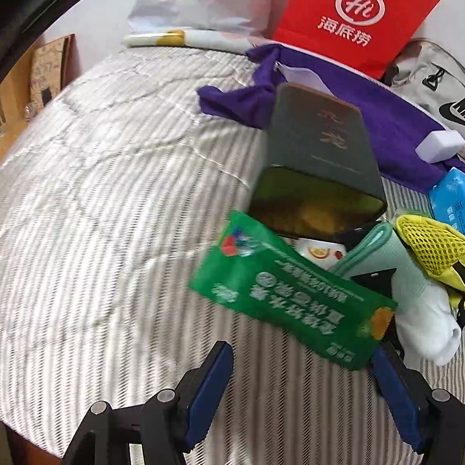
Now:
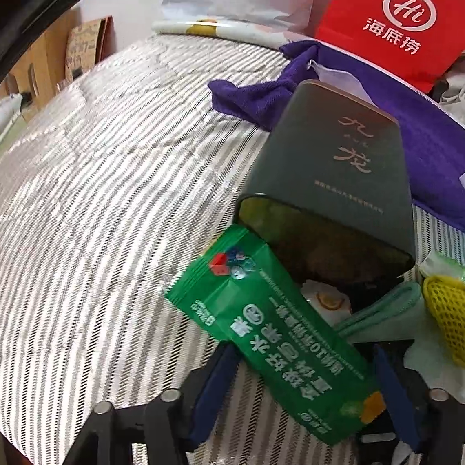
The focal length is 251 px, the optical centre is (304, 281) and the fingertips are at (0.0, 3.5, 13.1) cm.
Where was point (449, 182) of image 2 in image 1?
[407, 153]
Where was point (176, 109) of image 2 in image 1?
[168, 114]
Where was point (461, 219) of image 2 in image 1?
[421, 182]
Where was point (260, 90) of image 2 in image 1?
[245, 92]
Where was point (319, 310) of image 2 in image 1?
[313, 260]
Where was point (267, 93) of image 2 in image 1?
[251, 95]
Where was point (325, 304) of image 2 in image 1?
[316, 255]
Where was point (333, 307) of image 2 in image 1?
[323, 256]
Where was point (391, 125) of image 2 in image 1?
[354, 112]
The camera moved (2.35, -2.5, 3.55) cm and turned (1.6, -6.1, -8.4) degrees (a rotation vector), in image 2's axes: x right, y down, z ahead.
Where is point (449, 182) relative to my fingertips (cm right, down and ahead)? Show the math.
In image 1: (407, 153)
Lens distortion: too large to triangulate
Depth by eye ≈ 18.5 cm
Right of the camera ≈ 13.1 cm
Down from the camera ≈ -8.9 cm
Offset = (right, down, depth) - fingertips = (13.1, -8.9, 18.5) - (0.0, 3.5, 13.1) = (13.1, -12.4, 5.4) cm
If I closed now, would that point be between the fingertips? no
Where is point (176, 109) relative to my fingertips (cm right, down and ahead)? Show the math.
In image 1: (168, 114)
Lens distortion: too large to triangulate
Depth by eye ≈ 16.0 cm
Right of the camera ≈ -11.2 cm
Down from the camera ≈ -15.0 cm
Offset = (right, down, depth) - fingertips = (-11.2, -15.0, 16.0) - (0.0, 3.5, 13.1) = (-11.2, -18.5, 2.9) cm
If I closed now, would that point be between the fingertips? no
